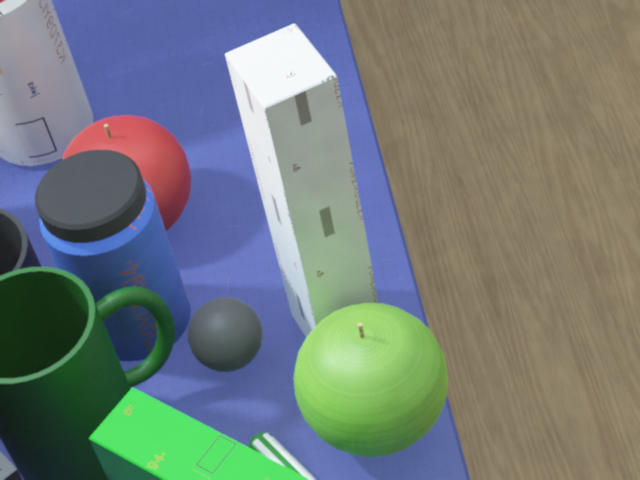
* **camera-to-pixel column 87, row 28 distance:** 106.0 cm
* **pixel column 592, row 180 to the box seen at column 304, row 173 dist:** 135.1 cm
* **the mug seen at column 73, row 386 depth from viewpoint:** 72.9 cm
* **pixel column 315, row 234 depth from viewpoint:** 74.3 cm
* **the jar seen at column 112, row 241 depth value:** 76.9 cm
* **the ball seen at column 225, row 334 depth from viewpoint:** 80.2 cm
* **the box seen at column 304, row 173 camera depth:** 71.0 cm
